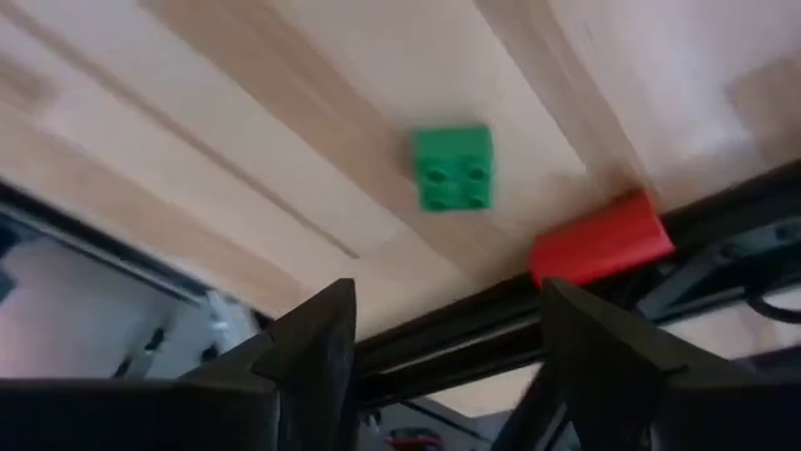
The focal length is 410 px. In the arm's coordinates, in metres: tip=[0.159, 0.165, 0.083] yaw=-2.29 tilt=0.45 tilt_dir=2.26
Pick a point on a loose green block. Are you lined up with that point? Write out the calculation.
Loose green block: at (453, 169)
Going straight down, the gripper lands at: (446, 118)
Error right in the image ≈ 0.005 m
Error up in the image ≈ -0.015 m
Image right, in the arm's axes = (cos(yaw), sin(yaw)) = (cos(-2.29), sin(-2.29)) = (-0.659, -0.752)
Image up, in the arm's axes = (-sin(yaw), cos(yaw)) = (0.752, -0.659)
Move = error right × image right + error up × image up = 0.005 × (-0.659, -0.752) + (-0.015) × (0.752, -0.659) = (-0.015, 0.006) m
Target = tip + move = (0.159, 0.165) + (-0.015, 0.006) = (0.144, 0.171) m
Distance to move = √((-0.015)² + 0.006²) = 0.016 m
Lined up (within 0.02 m)? 0.016 < 0.02, so yes
